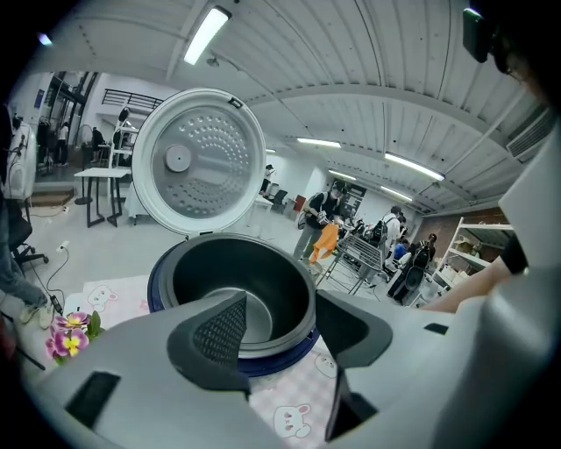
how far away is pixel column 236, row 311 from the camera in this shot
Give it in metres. 0.076 meters
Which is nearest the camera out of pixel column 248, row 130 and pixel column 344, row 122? Pixel column 248, row 130
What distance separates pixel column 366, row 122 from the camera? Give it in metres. 1.838 meters
